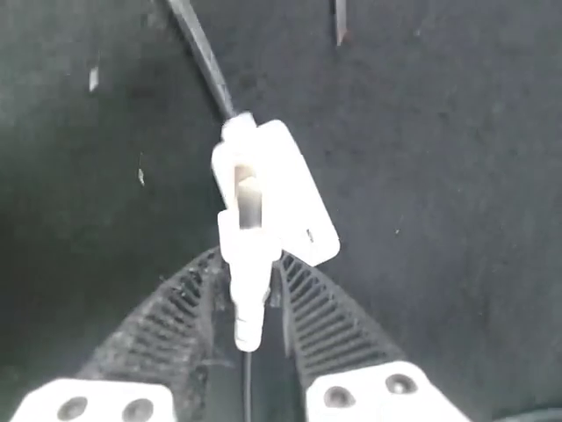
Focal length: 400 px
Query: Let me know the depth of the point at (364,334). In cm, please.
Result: 9.0 cm
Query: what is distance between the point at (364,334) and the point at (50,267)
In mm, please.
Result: 111 mm
